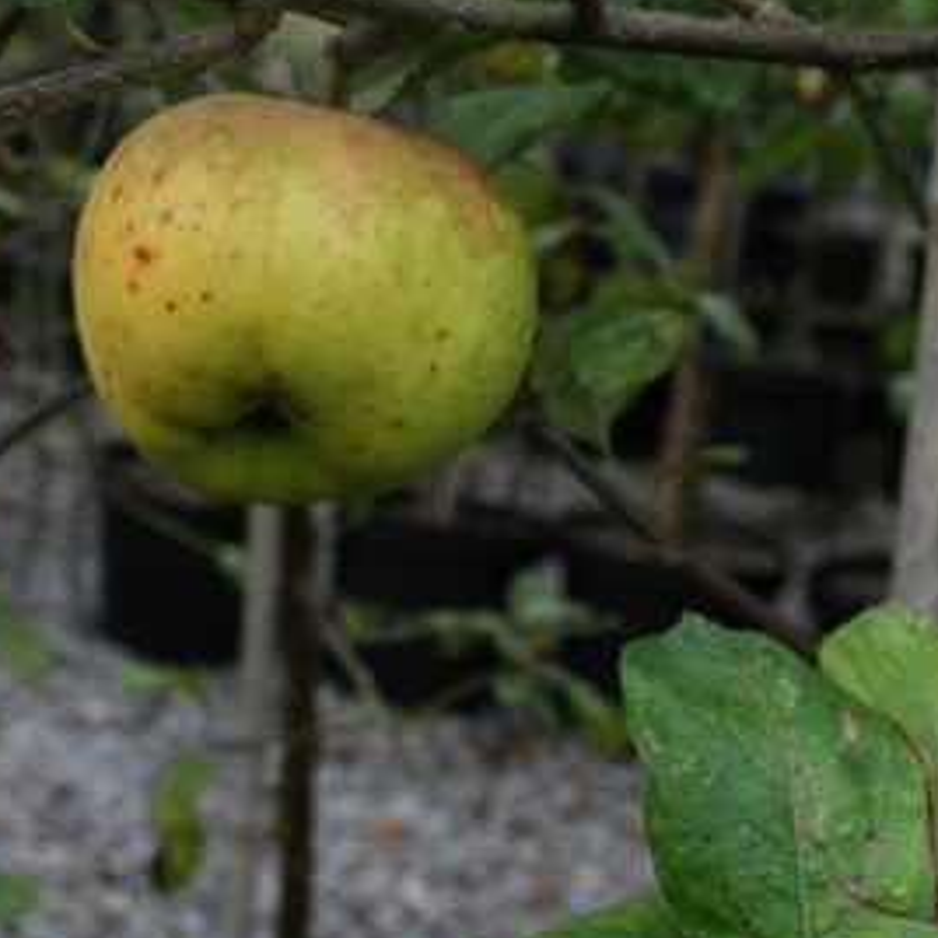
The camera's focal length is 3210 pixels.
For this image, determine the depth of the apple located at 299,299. The estimated depth of the apple located at 299,299 from the camera is 52.8 centimeters.
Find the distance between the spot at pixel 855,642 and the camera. Seen from the camera, the spot at pixel 855,642 lies at a depth of 53.9 centimeters.
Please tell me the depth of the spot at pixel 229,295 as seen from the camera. Relative to the camera, the spot at pixel 229,295 sits at a depth of 52.9 centimeters.
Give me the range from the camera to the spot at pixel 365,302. The spot at pixel 365,302 lies at roughly 53.1 centimeters from the camera.
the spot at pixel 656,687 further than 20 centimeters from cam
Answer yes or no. Yes
